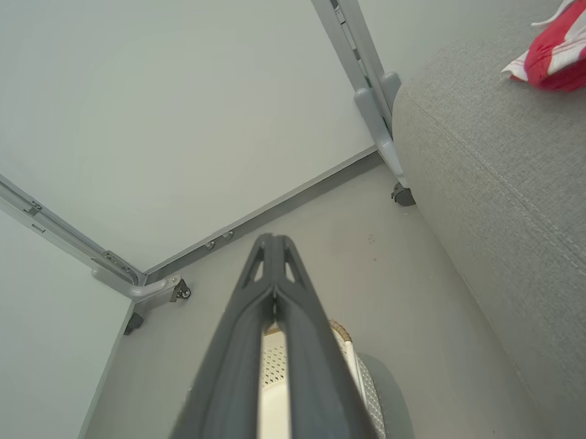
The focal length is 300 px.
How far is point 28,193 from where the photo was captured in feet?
2.686

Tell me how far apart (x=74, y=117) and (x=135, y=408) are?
2.603 feet

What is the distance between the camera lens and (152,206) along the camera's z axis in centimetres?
89.5

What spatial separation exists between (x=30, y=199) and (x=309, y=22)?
0.930 metres

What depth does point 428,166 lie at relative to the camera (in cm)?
37.7

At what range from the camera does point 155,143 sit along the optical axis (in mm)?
769

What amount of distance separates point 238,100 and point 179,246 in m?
0.546

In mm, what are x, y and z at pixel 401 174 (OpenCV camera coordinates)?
(248, -105, 715)

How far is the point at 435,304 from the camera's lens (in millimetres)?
556

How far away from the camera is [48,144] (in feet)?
2.411

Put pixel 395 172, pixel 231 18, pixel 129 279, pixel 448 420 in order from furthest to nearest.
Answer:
1. pixel 129 279
2. pixel 395 172
3. pixel 231 18
4. pixel 448 420

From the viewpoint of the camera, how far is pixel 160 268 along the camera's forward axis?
1146 millimetres

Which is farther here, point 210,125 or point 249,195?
point 249,195

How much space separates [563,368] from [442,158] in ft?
0.706

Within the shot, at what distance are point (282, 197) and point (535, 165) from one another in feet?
2.322

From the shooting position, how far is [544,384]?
264 mm

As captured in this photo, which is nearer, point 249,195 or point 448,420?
point 448,420

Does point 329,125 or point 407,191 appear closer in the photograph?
point 407,191

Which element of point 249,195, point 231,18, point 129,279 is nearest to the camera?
point 231,18

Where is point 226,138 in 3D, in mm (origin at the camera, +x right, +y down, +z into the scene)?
(-176, -215, 781)

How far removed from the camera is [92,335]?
807 mm

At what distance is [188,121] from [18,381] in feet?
2.434

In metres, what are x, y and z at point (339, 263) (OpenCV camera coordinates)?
(0.110, 0.105, 0.727)
